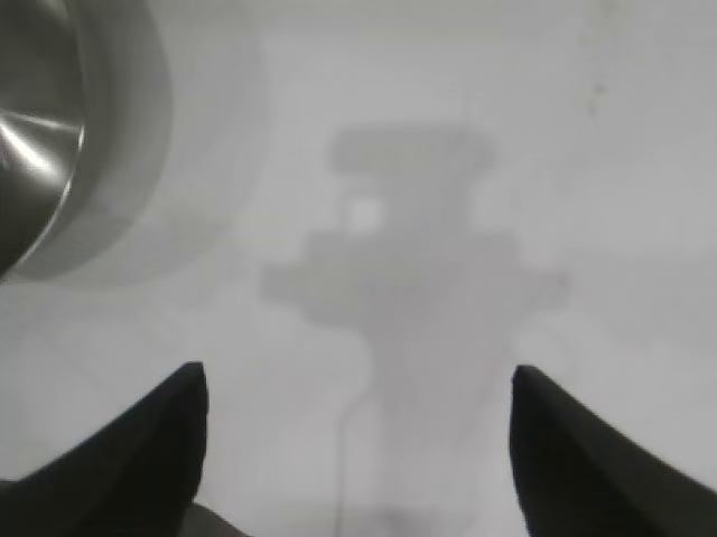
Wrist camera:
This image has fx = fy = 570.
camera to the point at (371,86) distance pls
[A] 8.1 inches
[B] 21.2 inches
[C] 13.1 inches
[C]
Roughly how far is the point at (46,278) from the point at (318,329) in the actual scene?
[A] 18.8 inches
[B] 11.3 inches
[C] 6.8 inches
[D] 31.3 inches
[C]
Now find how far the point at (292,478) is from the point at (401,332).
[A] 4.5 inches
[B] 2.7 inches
[A]
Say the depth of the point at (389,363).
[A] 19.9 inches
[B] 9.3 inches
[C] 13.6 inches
[C]
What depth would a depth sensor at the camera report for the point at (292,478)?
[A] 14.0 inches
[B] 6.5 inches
[A]
